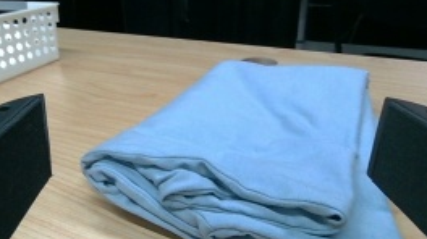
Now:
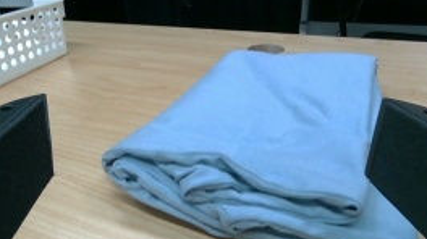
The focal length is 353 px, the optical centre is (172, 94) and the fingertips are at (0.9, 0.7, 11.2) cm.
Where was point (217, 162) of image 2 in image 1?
[198, 167]
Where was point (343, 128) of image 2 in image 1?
[331, 138]
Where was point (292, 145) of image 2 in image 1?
[278, 153]
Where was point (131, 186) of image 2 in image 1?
[109, 190]
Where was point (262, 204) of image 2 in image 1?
[243, 211]
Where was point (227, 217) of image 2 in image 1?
[206, 224]
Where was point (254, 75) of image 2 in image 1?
[244, 84]
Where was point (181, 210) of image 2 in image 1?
[159, 216]
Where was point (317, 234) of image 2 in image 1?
out of view
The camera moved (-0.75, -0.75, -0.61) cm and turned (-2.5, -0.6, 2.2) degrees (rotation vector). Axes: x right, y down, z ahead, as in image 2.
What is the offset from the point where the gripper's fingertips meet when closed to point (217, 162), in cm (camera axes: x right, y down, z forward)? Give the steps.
Same point in image 1: (198, 167)
Lens distortion: small
Without the rotation = (198, 167) rotated by (2.5, 0.6, -2.2) degrees = (204, 150)
Shift in x = 204 - 217 = -13 px
Pixels from centre = 204 - 172 = 32 px
Depth = (focal length * move right - pixels from centre * move ahead) / shift = (353 * (-0.75) - 32 * (-0.61)) / (-13) = (-264.75 - (-19.52)) / (-13) = -245.23 / (-13) = 18.9 cm
Right of the camera = (x - centre x) * depth / focal length = (217 - 172) * 18.9 / 353 = 2.4 cm
Down from the camera = (y - centre y) * depth / focal length = (162 - 94) * 18.9 / 353 = 3.6 cm
From the fingertips = (right, down, depth) - fingertips = (2.4, 3.6, 18.9) - (0.9, 0.7, 11.2) = (1.5, 2.9, 7.7) cm
Would the fingertips close on that exact spot? no
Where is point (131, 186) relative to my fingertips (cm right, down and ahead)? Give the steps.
Same point in image 1: (109, 190)
Lens distortion: small
Without the rotation = (109, 190) rotated by (2.5, 0.6, -2.2) degrees = (117, 176)
Shift in x = 117 - 131 = -14 px
Pixels from centre = 117 - 172 = -55 px
Depth = (focal length * move right - pixels from centre * move ahead) / shift = (353 * (-0.75) - (-55) * (-0.61)) / (-14) = (-264.75 - 33.55) / (-14) = -298.3 / (-14) = 21.3 cm
Right of the camera = (x - centre x) * depth / focal length = (131 - 172) * 21.3 / 353 = -2.5 cm
Down from the camera = (y - centre y) * depth / focal length = (186 - 94) * 21.3 / 353 = 5.6 cm
From the fingertips = (right, down, depth) - fingertips = (-2.5, 5.6, 21.3) - (0.9, 0.7, 11.2) = (-3.4, 4.9, 10.1) cm
Would the fingertips close on that exact spot? no
